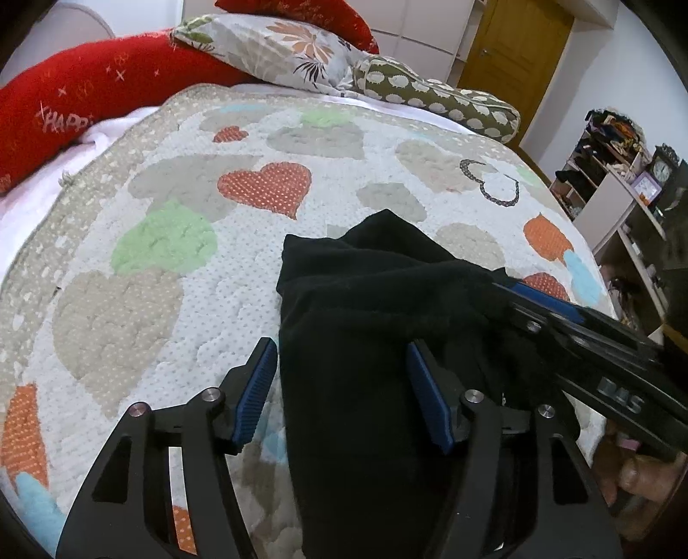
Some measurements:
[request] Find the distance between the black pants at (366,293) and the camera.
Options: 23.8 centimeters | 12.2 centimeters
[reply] 12.2 centimeters
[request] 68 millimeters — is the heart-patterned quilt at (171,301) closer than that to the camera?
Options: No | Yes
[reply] No
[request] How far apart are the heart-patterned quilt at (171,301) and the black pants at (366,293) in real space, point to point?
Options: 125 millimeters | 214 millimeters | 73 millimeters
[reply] 125 millimeters
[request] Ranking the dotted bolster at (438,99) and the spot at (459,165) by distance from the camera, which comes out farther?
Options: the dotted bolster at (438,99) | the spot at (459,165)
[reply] the dotted bolster at (438,99)
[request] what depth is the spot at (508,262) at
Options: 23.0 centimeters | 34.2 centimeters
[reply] 23.0 centimeters
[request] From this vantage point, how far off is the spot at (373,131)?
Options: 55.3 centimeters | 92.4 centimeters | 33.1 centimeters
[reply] 33.1 centimeters
